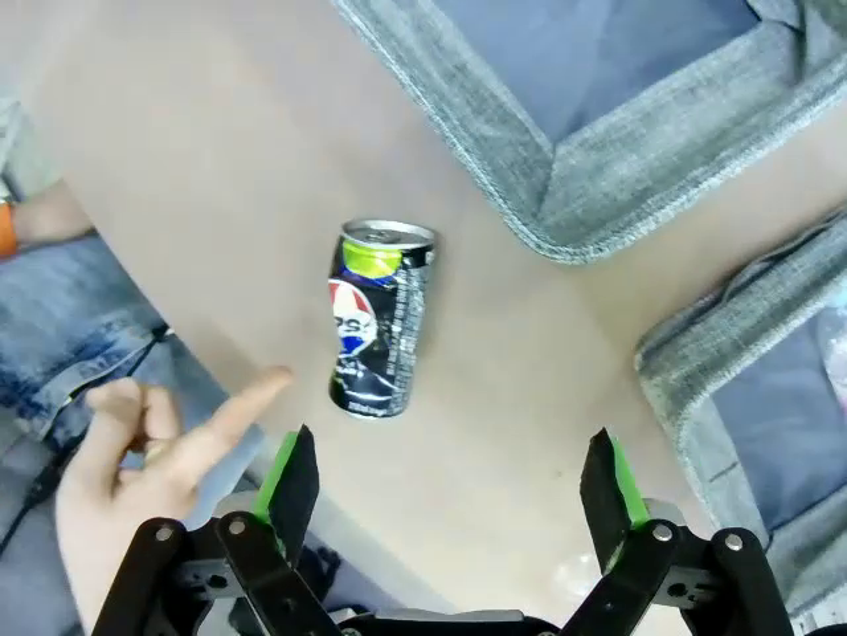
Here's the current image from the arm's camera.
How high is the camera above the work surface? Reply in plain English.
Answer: It's 0.270 m up.
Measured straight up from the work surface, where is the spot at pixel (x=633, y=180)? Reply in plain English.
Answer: It's 0.018 m up.
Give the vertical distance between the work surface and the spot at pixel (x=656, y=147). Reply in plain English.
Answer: Its height is 0.015 m.
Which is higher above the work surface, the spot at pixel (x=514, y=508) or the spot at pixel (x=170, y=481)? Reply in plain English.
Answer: It's the spot at pixel (x=170, y=481).
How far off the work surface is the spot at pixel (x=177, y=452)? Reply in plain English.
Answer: Its height is 0.116 m.
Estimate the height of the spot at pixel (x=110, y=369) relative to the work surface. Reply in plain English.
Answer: Its height is 0.018 m.
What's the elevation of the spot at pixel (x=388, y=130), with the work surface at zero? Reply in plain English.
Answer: Its height is 0.000 m.
